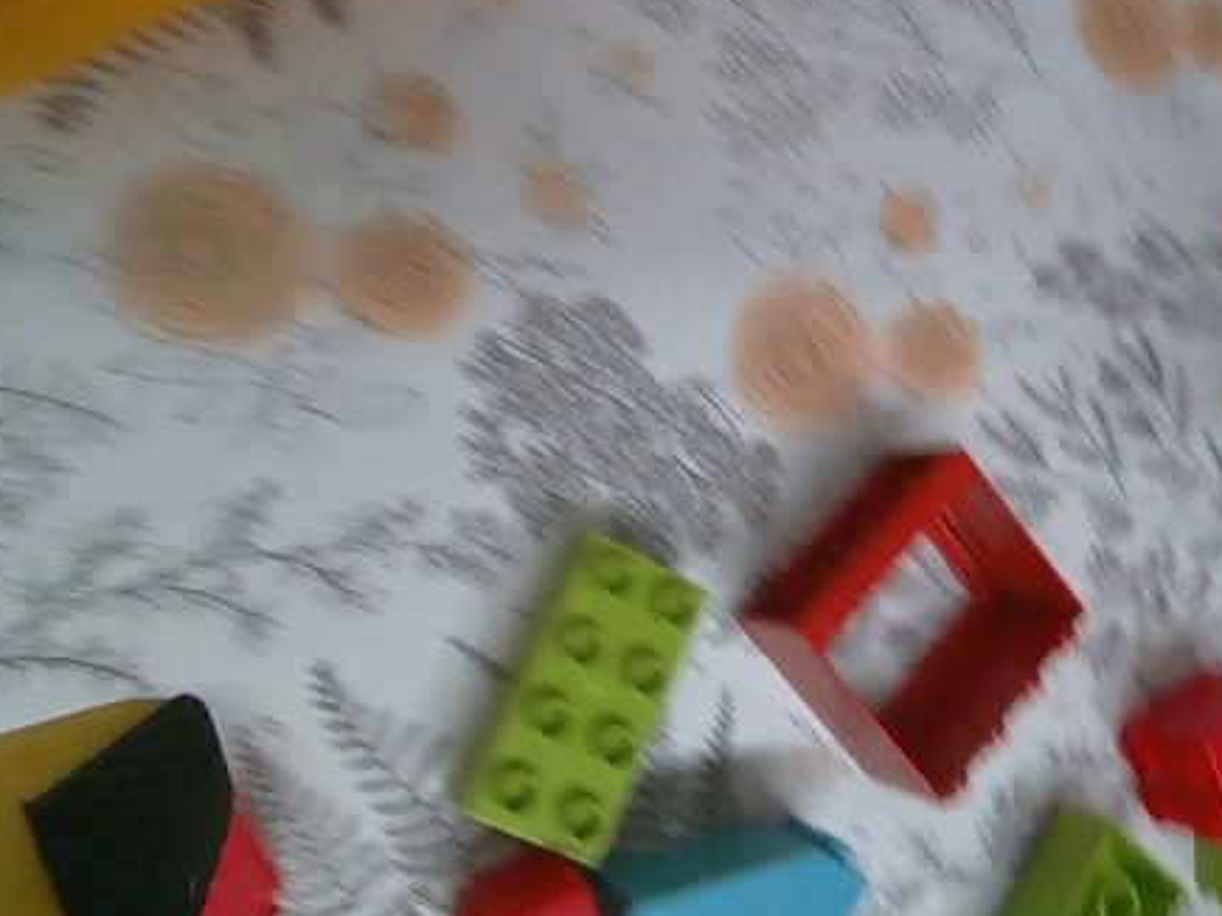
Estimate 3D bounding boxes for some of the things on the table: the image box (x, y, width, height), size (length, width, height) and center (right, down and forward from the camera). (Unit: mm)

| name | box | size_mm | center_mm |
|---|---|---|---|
| red toy block | [744, 450, 338, 348] | [71, 67, 32] | [76, 40, 276] |

